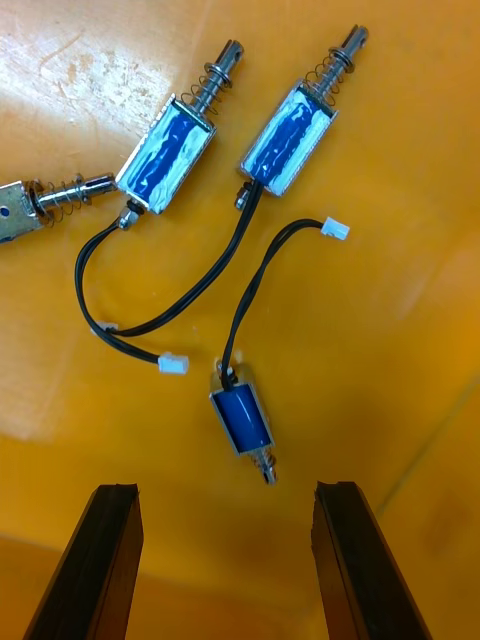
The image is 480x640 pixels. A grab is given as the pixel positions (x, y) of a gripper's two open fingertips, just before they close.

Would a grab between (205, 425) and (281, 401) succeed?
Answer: Yes

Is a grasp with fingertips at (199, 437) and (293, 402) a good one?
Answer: Yes

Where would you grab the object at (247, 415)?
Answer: [[195, 427], [290, 396]]

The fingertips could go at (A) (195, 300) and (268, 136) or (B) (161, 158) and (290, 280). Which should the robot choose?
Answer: B

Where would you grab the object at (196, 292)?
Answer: [[174, 202], [277, 264]]

